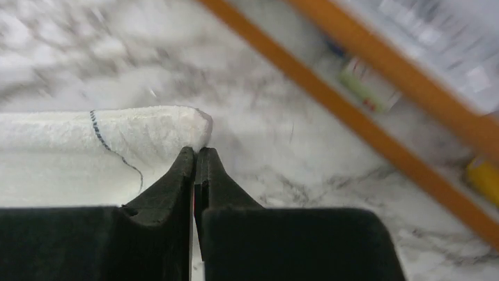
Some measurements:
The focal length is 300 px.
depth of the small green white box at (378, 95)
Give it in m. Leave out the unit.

0.272

